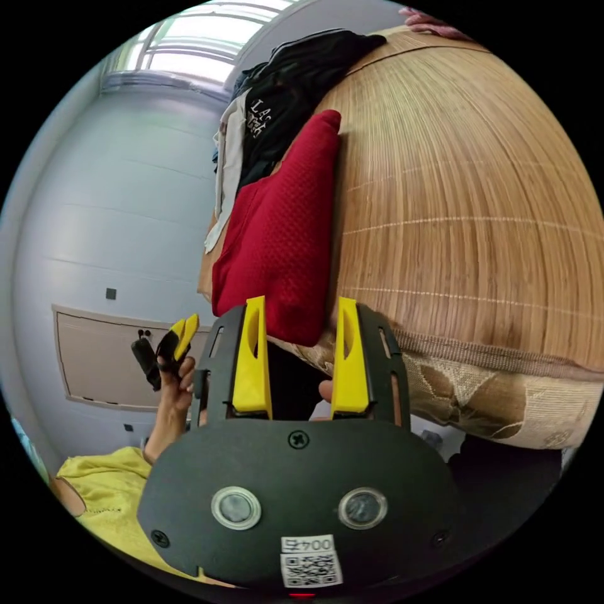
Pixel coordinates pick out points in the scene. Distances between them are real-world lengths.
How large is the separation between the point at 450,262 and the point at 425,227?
44mm

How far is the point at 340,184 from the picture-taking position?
22.4 centimetres

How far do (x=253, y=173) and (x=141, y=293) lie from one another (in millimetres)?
1688

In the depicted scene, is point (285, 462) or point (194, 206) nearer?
point (285, 462)

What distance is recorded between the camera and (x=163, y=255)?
1.42 metres

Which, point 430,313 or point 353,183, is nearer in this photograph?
point 430,313

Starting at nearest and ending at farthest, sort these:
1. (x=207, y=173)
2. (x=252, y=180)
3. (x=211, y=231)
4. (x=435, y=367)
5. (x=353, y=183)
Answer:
(x=435, y=367) → (x=353, y=183) → (x=252, y=180) → (x=211, y=231) → (x=207, y=173)

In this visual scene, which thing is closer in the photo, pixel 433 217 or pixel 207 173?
pixel 433 217

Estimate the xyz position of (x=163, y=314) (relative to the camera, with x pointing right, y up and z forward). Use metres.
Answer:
(-1.419, -0.095, 1.512)

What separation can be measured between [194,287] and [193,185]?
3.715 ft

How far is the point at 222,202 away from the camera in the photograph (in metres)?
0.84

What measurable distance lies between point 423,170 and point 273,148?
0.50 meters

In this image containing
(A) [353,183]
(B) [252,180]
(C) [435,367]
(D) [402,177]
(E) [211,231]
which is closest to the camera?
(C) [435,367]

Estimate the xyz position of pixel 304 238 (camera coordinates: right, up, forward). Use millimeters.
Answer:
(5, 73, 182)

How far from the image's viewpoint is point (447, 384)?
4.07 inches

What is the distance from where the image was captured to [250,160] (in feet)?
1.69

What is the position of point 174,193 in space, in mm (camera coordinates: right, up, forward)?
(-1317, 1177, 1340)

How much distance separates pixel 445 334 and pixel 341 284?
0.12 m

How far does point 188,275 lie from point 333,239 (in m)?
1.85

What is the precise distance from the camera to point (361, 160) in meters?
0.20

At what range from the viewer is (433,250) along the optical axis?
131 millimetres

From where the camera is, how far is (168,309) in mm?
1532

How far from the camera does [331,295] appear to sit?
0.21 meters
